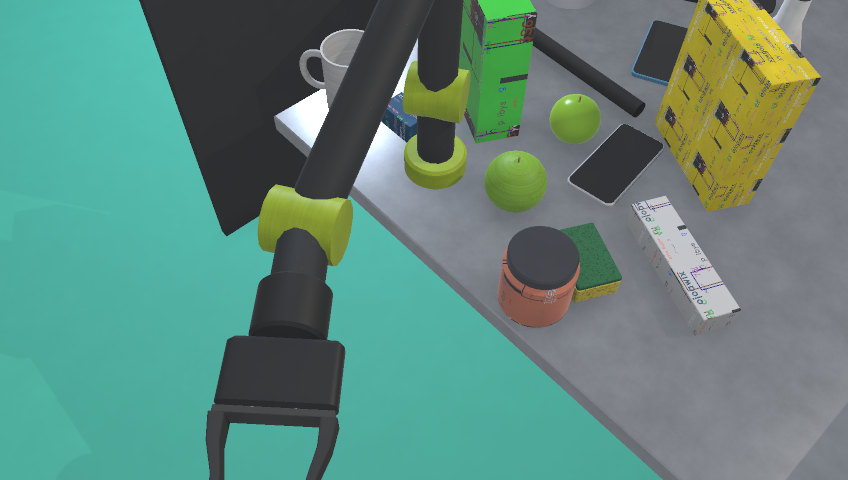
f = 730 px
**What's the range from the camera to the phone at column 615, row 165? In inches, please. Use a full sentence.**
The estimated depth of the phone at column 615, row 165 from the camera is 39.4 inches.

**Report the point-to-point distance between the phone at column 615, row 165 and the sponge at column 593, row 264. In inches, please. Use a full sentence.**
A string stretched from the phone at column 615, row 165 to the sponge at column 593, row 264 would measure 7.6 inches.

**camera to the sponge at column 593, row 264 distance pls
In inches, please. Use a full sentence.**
The sponge at column 593, row 264 is at a depth of 34.3 inches.

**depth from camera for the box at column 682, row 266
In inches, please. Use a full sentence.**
The z-distance from the camera to the box at column 682, row 266 is 34.1 inches.

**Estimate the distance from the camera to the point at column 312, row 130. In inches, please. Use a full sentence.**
The distance from the camera to the point at column 312, row 130 is 41.3 inches.

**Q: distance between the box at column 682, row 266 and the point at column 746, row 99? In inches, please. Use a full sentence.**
The real-world distance between the box at column 682, row 266 and the point at column 746, row 99 is approximately 8.1 inches.

